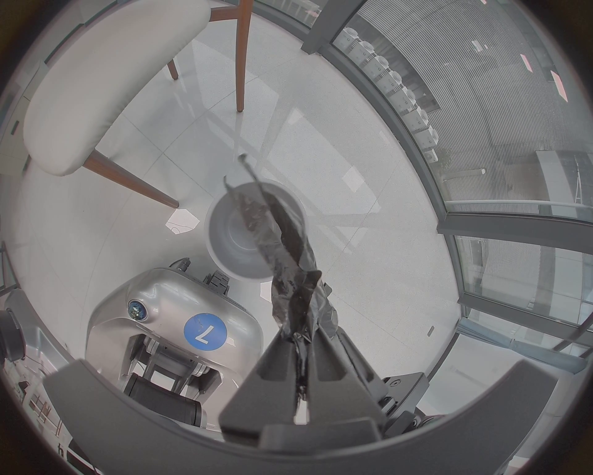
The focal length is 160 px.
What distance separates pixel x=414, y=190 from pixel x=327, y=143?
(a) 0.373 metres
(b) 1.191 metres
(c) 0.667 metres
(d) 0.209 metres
c
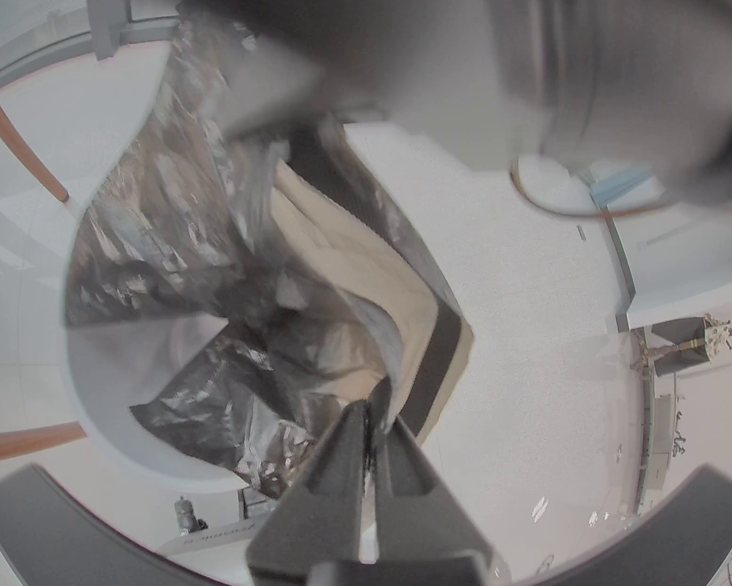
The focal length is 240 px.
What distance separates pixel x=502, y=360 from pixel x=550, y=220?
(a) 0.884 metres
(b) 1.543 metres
a
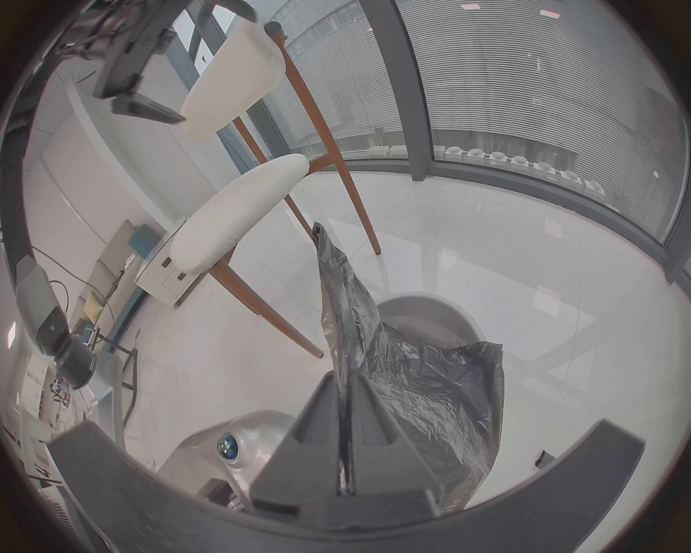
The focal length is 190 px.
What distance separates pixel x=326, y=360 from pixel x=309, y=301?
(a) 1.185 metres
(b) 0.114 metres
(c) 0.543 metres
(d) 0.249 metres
d
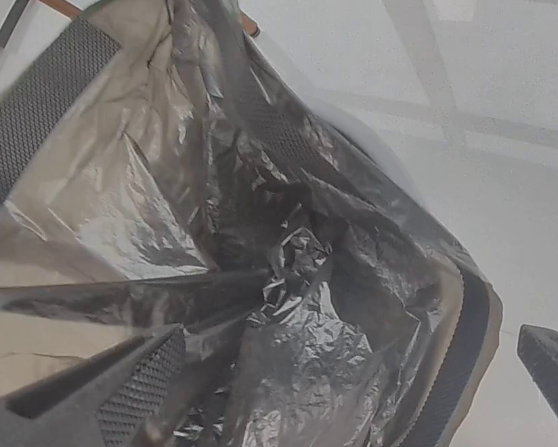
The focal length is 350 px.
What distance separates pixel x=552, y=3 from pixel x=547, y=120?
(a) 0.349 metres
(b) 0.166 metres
b
